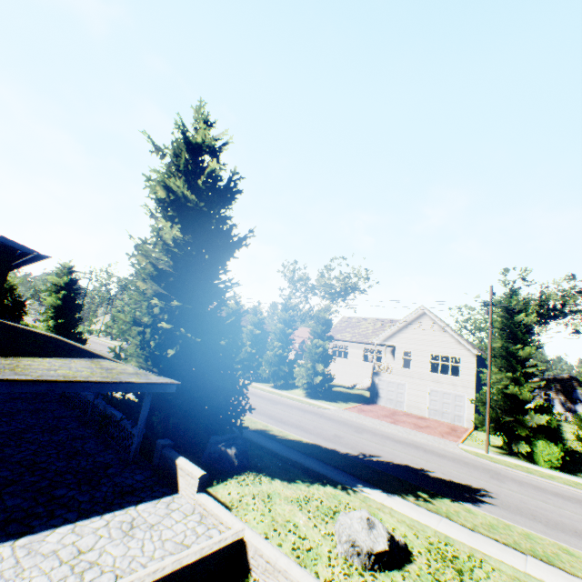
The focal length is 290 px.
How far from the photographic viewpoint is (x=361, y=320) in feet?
152

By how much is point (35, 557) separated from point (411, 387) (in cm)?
3094

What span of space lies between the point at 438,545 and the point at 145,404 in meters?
10.5

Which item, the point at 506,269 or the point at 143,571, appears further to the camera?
the point at 506,269

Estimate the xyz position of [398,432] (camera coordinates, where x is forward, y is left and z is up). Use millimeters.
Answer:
(22312, -8263, -10842)

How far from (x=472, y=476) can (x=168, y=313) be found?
17.2 metres

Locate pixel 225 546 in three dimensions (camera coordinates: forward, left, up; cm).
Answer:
(668, 151, -587)

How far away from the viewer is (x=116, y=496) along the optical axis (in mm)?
8328

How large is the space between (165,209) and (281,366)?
2611 centimetres

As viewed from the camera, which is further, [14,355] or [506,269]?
[506,269]

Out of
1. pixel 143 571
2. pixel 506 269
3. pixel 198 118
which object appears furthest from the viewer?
pixel 506 269

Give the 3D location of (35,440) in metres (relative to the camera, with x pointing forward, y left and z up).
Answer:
(10.98, 9.66, -5.64)

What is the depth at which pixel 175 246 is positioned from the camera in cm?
1267

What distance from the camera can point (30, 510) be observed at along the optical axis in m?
7.15

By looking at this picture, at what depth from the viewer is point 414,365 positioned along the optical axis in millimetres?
31047

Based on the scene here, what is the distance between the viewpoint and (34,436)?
11273 mm

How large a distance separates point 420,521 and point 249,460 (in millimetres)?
6673

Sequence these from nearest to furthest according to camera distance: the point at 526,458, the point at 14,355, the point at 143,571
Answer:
the point at 143,571, the point at 14,355, the point at 526,458

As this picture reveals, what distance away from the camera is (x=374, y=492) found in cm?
1109

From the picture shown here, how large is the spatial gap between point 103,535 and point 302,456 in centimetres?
878

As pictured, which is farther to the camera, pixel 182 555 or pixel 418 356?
pixel 418 356

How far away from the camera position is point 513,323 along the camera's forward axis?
2198cm

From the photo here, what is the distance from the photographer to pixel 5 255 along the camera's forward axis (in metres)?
11.2
